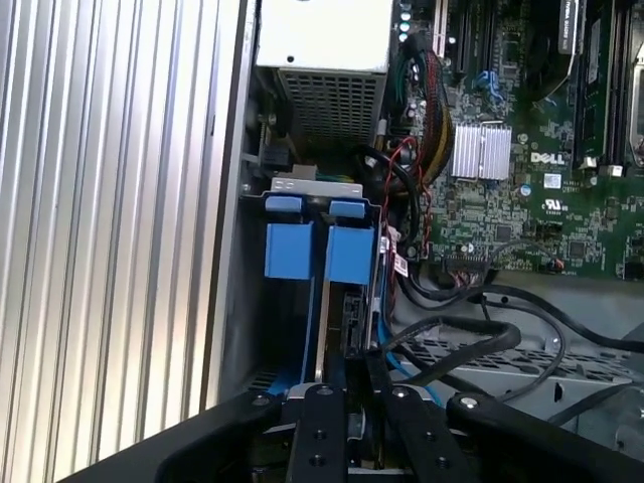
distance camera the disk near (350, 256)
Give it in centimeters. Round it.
Around 19 centimeters.

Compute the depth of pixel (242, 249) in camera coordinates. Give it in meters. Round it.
Around 0.20 meters.

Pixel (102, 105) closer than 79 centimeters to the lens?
Yes.

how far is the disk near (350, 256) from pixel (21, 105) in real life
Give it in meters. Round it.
Around 0.37 meters.

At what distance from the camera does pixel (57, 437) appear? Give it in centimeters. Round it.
Around 35 centimeters.

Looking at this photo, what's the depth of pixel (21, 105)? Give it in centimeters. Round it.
Around 37 centimeters.

